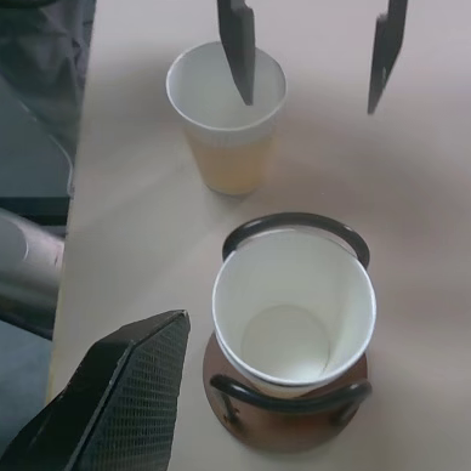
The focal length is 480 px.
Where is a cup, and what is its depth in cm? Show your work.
Location: (228, 134)
Opposite edges: (171, 103), (273, 129)
Size in the image = sqrt((273 - 171)**2 + (129 - 103)**2) = 105 px
Physical size ~ 6.2 cm
Depth = focal length * physical size / size in the image = 480 * 6.2 / 105 = 28.3 cm
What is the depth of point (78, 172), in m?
0.350
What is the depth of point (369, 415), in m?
0.305
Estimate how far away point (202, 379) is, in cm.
30.5
